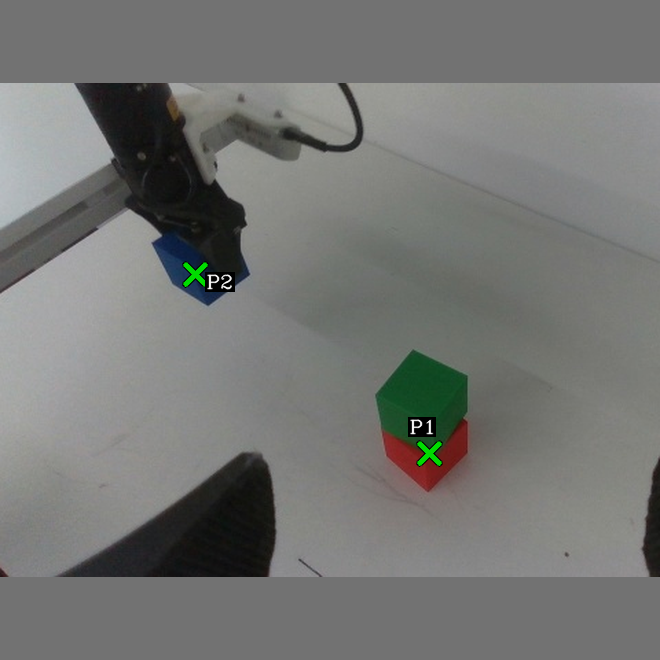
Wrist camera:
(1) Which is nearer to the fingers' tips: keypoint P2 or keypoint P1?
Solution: keypoint P1
